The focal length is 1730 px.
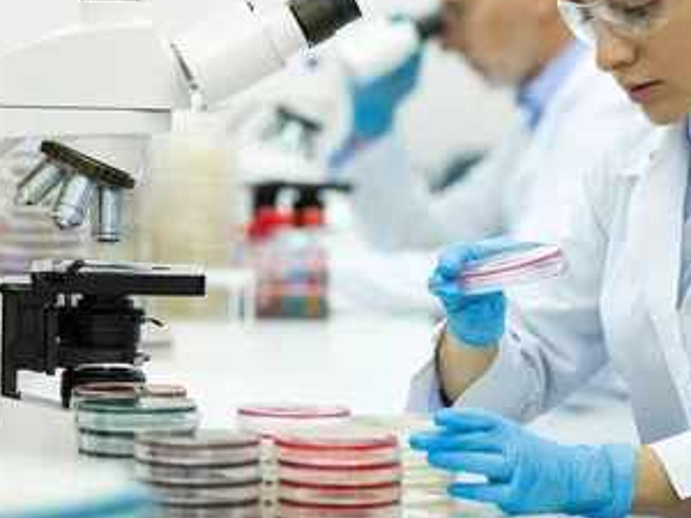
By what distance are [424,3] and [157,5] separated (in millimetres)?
998

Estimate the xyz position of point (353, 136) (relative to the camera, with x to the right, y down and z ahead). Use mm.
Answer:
(19, -281, 3981)

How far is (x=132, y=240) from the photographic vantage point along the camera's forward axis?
3032 millimetres

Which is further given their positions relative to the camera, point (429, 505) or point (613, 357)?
point (613, 357)

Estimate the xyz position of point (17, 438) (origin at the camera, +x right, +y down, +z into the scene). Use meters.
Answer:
(-0.32, 0.17, 1.68)

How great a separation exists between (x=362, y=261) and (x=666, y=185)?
5.28 feet

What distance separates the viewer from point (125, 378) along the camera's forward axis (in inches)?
68.8

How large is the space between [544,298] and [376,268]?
141 cm

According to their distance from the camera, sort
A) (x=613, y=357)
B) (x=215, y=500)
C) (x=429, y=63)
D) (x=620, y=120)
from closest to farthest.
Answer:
(x=215, y=500)
(x=613, y=357)
(x=620, y=120)
(x=429, y=63)

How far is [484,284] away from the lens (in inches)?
71.3

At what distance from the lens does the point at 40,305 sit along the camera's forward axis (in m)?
1.69

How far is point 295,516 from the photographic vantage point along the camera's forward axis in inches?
58.0

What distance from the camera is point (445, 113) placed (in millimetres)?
6061

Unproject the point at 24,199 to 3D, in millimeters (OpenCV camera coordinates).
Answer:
(-308, -57, 1657)

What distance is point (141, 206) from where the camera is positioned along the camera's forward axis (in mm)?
3077

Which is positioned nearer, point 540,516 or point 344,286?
point 540,516

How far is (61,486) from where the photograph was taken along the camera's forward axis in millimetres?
843

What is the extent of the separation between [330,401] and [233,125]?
1585 millimetres

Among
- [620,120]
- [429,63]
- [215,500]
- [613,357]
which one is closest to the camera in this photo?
[215,500]

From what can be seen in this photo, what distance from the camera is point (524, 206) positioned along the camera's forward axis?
11.4 ft

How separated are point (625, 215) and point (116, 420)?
30.2 inches

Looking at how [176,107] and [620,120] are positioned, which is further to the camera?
[620,120]

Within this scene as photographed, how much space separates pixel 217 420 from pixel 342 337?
110 cm
